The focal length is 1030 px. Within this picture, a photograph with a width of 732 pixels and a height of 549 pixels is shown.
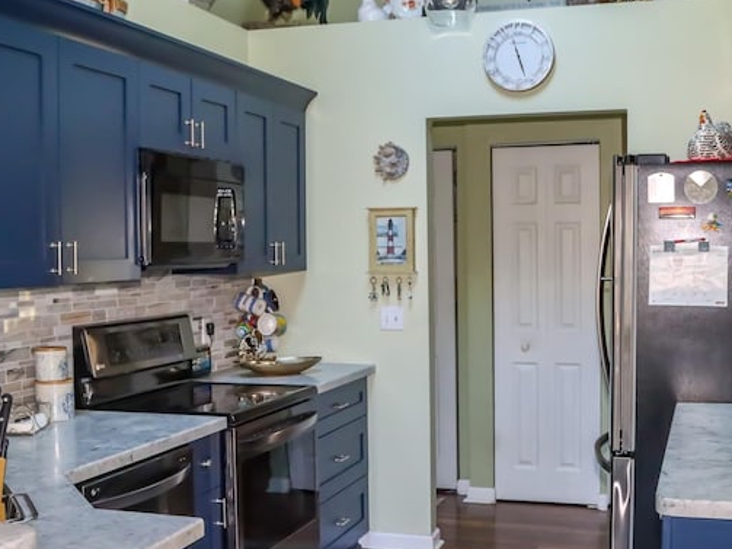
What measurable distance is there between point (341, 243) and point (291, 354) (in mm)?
563

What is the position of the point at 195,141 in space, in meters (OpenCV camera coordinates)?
(-0.62, -0.48, 3.77)

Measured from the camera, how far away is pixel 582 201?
536cm

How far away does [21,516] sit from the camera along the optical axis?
1872mm

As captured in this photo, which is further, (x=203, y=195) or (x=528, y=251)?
(x=528, y=251)

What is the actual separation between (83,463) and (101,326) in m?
1.13

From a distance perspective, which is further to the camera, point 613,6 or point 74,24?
point 613,6

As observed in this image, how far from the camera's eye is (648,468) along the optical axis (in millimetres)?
3561

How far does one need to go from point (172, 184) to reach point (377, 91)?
4.50 feet

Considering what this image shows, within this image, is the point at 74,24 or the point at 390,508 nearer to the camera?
the point at 74,24

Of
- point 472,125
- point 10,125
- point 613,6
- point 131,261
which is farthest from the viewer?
point 472,125

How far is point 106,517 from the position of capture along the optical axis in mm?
1956

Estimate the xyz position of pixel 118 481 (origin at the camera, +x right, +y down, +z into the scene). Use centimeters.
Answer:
(-66, 55, 275)

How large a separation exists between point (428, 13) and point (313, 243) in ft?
3.75

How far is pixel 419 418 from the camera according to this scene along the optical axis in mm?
4589

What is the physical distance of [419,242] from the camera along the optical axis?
4.57m

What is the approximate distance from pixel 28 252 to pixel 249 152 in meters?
1.39

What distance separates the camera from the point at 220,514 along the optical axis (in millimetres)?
3295

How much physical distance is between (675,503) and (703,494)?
8 cm

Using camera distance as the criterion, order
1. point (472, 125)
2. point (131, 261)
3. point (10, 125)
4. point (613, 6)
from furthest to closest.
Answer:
point (472, 125) > point (613, 6) > point (131, 261) > point (10, 125)

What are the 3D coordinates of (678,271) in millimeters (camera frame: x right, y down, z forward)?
(1072, -10, 3521)

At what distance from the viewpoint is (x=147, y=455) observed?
2871 millimetres

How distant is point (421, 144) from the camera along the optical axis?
4.55 m
